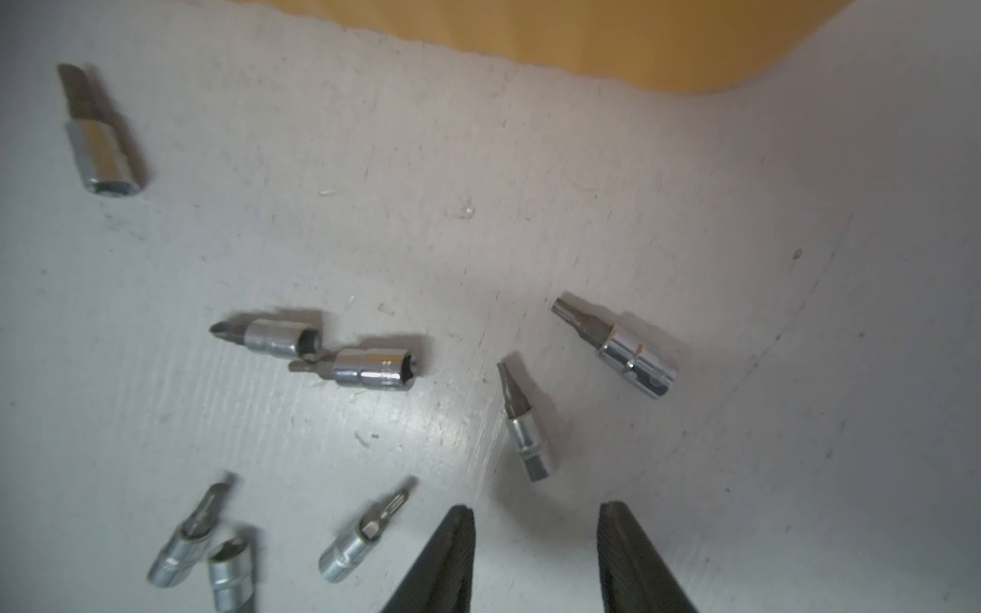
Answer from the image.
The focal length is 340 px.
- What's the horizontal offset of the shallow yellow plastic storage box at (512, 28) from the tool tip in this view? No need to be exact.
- Left: 3 mm
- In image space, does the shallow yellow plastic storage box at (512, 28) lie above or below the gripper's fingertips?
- Above
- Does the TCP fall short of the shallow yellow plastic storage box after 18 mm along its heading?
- Yep
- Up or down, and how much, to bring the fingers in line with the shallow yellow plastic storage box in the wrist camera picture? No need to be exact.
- Up: 109 mm
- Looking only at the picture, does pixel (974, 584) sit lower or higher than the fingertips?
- Lower
